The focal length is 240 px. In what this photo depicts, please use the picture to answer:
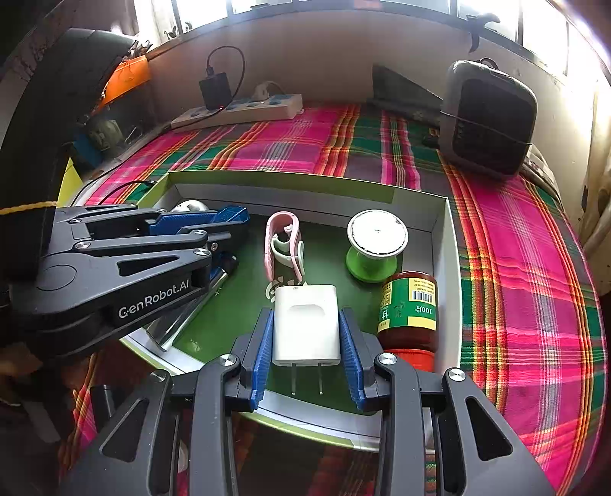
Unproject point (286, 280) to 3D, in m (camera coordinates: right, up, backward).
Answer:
(-0.011, -0.015, -0.146)

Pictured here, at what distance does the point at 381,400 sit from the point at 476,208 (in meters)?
0.201

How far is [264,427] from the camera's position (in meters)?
0.097

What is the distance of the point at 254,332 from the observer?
0.096 metres

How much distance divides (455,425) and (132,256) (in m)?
0.121

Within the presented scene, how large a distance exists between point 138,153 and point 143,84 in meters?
0.222

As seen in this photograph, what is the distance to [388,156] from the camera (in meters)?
0.237

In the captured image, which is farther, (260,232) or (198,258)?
(260,232)

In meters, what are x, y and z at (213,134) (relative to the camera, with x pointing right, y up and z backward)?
(-0.147, 0.198, -0.327)

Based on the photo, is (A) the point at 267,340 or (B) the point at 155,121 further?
(B) the point at 155,121

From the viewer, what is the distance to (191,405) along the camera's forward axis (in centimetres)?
6.1

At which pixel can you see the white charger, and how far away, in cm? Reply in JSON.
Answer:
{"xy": [306, 324], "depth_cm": 11.0}

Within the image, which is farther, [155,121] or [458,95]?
[155,121]

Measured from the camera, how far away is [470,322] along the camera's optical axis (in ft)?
0.387

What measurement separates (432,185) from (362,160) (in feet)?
0.253

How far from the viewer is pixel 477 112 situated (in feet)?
0.523

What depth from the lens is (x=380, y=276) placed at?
13.8cm

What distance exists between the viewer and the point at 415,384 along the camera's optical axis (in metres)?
0.061
